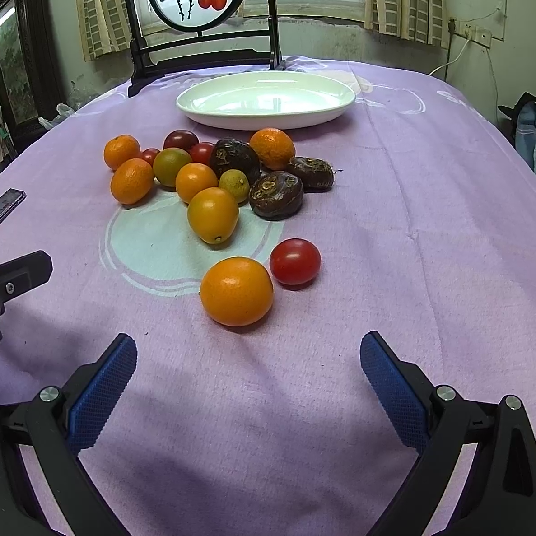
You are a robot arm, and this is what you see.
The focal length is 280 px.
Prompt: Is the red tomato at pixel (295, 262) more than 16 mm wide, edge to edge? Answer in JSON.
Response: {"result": true}

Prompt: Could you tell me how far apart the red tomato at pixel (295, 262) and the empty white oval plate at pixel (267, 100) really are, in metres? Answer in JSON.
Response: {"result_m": 0.331}

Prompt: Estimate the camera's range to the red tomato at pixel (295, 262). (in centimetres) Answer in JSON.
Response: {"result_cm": 15.9}

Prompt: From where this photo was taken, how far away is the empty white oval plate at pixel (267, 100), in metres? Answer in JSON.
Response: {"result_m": 0.383}

